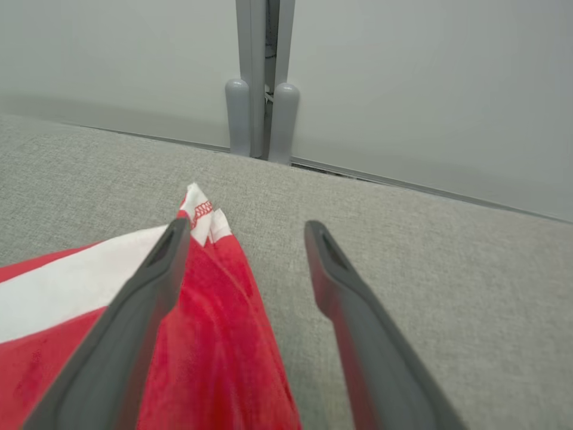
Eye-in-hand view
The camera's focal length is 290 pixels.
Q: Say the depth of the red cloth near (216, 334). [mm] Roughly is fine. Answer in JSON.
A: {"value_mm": 141}
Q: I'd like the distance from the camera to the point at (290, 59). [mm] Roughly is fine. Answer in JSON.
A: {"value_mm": 408}
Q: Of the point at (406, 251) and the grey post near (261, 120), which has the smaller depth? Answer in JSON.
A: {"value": "point at (406, 251)"}
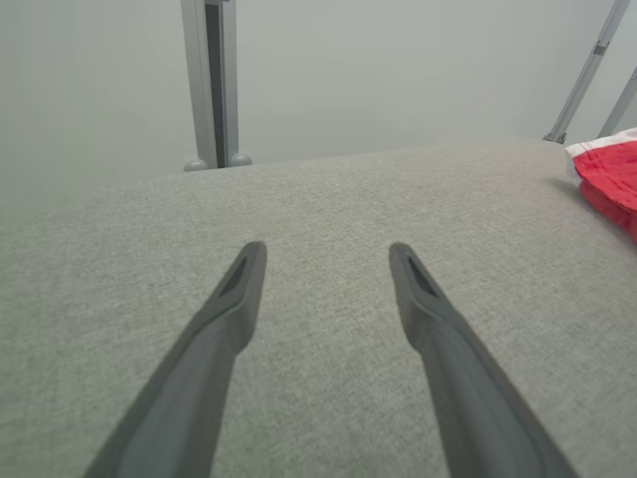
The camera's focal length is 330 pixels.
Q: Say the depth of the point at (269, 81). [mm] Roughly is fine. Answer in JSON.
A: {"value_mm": 536}
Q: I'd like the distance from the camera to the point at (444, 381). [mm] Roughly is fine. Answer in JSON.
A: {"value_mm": 65}
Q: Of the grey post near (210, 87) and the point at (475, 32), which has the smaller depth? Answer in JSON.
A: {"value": "grey post near (210, 87)"}
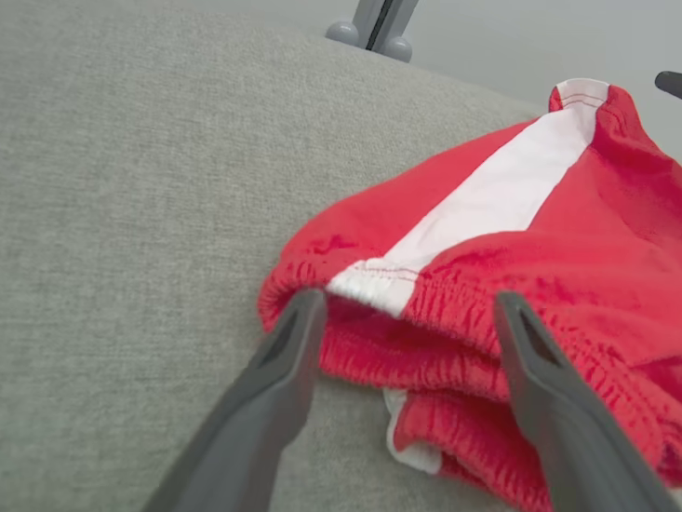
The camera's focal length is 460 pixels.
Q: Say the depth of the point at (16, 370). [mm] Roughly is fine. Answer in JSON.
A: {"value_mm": 127}
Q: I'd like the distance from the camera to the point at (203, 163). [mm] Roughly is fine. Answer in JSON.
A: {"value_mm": 187}
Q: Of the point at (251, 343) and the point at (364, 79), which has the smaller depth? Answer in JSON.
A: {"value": "point at (251, 343)"}
